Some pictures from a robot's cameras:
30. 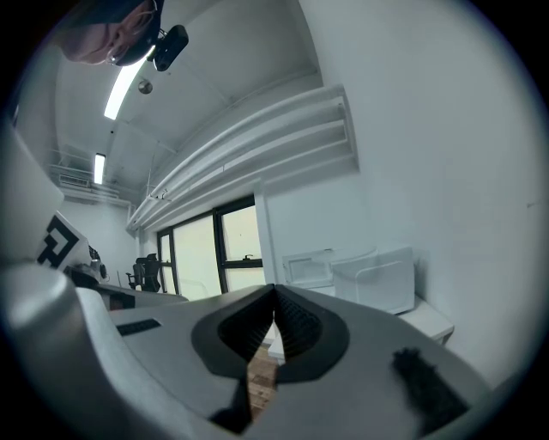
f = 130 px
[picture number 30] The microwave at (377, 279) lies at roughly 1.1 feet from the camera.
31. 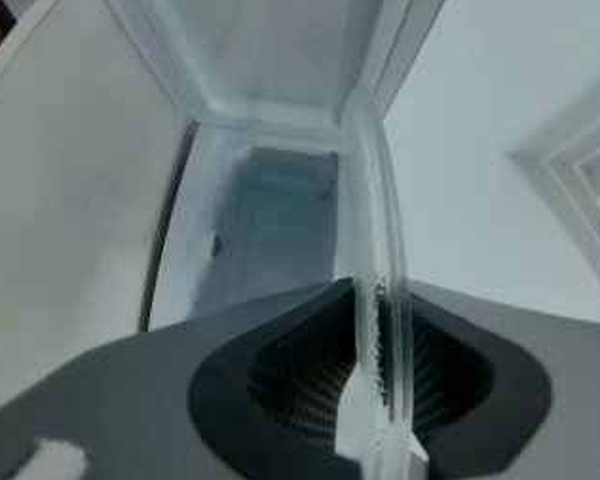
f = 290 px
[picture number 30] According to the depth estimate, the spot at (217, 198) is 5.4 feet from the camera.
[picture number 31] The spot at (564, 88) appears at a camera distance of 1.4 feet.
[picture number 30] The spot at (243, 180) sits 4.8 feet from the camera.
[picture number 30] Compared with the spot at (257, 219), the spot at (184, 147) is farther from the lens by 2.3 feet.
